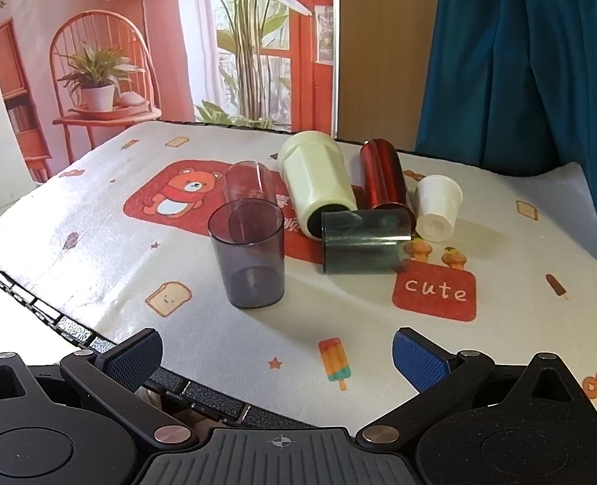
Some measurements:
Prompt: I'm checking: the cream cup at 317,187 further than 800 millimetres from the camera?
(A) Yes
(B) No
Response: B

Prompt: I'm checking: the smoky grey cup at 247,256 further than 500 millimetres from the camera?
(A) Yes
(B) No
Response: B

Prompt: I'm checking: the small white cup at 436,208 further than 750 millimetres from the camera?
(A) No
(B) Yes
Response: A

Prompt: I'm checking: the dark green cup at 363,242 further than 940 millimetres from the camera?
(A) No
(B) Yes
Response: A

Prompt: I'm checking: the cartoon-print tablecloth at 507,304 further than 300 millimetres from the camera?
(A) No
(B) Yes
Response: B

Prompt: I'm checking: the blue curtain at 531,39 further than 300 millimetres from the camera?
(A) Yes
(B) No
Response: A

